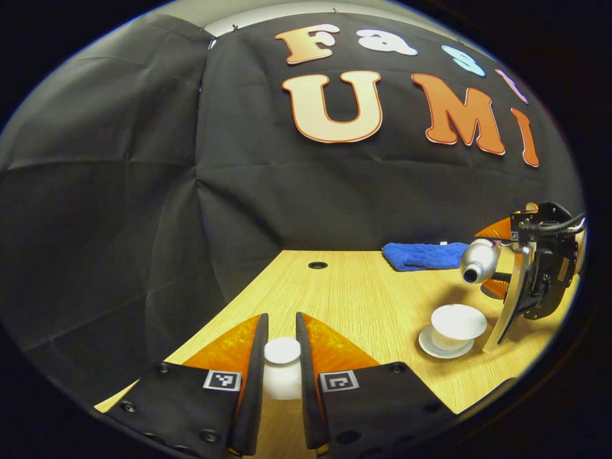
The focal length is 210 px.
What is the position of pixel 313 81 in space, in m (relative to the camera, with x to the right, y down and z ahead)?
(0.050, -0.559, 0.509)

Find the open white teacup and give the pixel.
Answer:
[458, 324]

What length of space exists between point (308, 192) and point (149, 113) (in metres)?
0.548

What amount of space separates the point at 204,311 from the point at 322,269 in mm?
424

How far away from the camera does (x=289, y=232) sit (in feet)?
2.209

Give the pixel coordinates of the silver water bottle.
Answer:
(477,259)

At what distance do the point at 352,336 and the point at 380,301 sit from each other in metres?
0.126

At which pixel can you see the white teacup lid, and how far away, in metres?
(282, 366), 0.081 metres

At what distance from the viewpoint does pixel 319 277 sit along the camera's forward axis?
0.489m

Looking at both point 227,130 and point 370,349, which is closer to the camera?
point 370,349

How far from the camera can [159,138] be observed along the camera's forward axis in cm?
39.1

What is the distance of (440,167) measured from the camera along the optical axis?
1.709 ft

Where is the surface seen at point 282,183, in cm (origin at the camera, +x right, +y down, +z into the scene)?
(-7.1, -16.4, 62.6)

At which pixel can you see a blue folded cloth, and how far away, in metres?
[422, 254], 0.518 metres

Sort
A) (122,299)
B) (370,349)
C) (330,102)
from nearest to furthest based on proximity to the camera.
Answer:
(370,349) → (122,299) → (330,102)

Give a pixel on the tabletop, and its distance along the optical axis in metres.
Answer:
(354, 299), 0.371 metres

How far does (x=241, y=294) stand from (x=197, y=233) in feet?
1.066

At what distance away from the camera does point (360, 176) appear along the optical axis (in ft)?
1.947

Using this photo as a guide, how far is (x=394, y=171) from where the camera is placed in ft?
1.866

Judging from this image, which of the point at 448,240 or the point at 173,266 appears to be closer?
the point at 173,266

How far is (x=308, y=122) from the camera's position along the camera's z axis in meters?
0.561

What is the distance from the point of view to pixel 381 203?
60.9 cm
